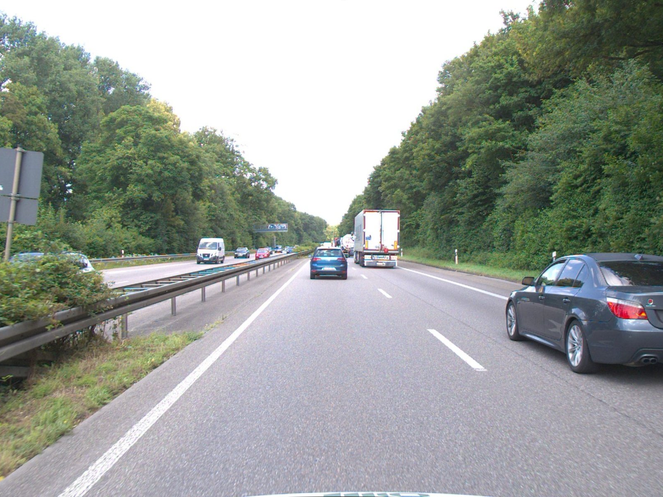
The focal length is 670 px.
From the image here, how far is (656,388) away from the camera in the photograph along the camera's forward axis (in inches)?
288

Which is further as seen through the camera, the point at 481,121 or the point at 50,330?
the point at 481,121

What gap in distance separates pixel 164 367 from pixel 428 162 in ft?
166

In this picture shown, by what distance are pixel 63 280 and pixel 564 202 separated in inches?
1048

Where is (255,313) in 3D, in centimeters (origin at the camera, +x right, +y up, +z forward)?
(-169, -137, 1484)

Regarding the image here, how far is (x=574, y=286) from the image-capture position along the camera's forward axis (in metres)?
9.17

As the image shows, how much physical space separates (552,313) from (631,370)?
2.26 meters

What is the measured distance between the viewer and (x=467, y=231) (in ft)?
179

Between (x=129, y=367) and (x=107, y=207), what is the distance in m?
65.4

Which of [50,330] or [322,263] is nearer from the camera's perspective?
[50,330]

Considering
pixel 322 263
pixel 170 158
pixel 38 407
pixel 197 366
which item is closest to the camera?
pixel 38 407

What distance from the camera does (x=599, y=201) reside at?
29.2m

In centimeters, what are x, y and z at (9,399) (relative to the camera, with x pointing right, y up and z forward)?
(-318, -142, 668)

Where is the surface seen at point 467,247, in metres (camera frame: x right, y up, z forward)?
(11.12, 0.12, 54.57)

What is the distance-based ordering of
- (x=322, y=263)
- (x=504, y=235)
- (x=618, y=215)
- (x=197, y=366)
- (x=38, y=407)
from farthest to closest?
(x=504, y=235) → (x=322, y=263) → (x=618, y=215) → (x=197, y=366) → (x=38, y=407)

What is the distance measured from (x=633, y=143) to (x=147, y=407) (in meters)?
24.1

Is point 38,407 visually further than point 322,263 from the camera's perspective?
No

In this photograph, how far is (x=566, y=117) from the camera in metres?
32.8

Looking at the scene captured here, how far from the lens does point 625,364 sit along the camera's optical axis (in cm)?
713

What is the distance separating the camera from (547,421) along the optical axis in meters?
5.87

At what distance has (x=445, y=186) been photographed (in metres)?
59.2

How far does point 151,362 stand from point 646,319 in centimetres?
574

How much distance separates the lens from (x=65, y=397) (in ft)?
20.4
